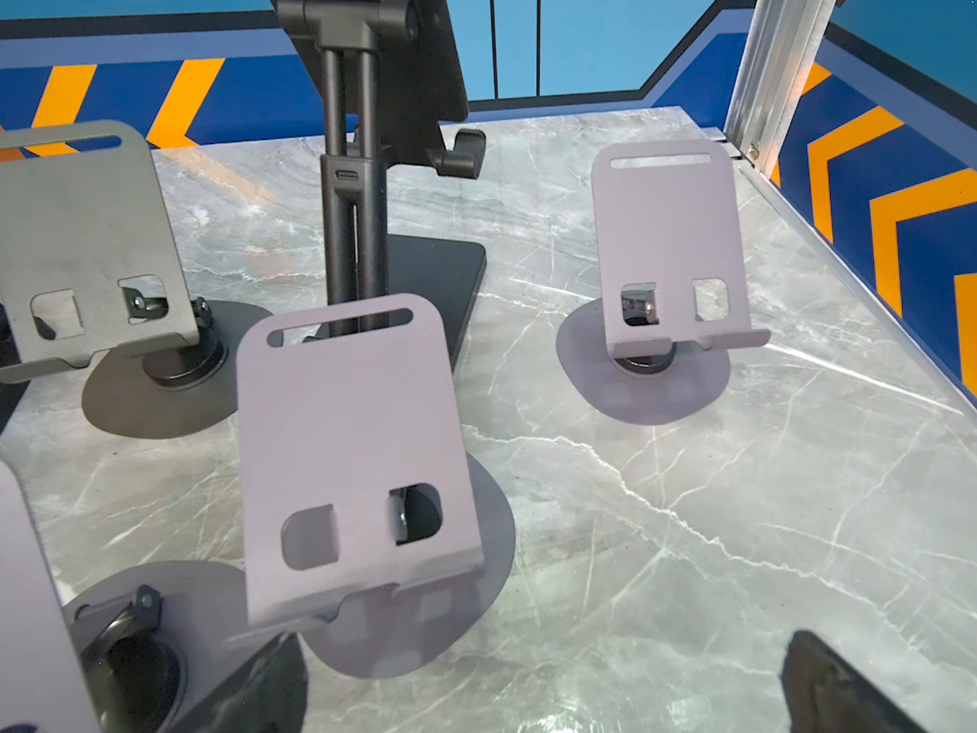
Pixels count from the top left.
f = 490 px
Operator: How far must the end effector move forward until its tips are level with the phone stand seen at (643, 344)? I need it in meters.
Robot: 0.11 meters
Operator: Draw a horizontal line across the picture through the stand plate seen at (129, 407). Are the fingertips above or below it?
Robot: Below
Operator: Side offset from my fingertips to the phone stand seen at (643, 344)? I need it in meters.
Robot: 0.04 meters to the right
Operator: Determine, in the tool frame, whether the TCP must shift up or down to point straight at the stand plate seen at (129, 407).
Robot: Down
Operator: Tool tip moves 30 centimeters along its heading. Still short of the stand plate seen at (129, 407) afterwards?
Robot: No
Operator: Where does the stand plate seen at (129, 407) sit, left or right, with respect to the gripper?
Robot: Left
